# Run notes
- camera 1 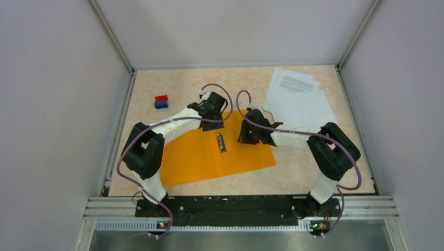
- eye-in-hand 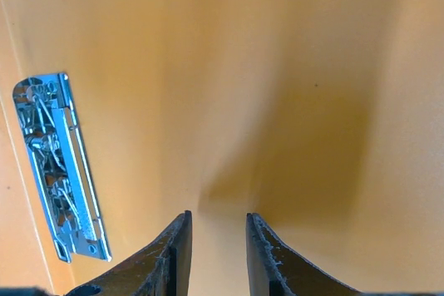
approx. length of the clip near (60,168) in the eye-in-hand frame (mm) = 98
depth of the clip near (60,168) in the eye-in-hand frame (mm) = 184
